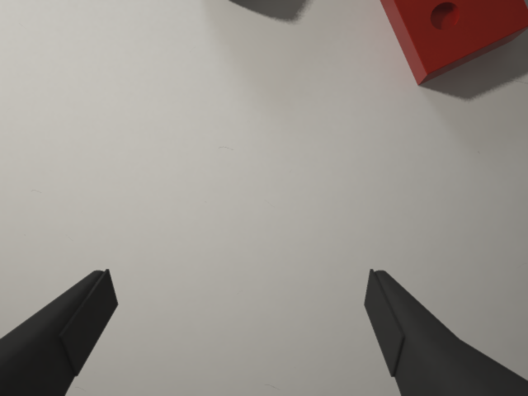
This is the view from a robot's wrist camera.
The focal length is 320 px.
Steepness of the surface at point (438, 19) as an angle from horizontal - 0 degrees
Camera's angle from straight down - 16 degrees
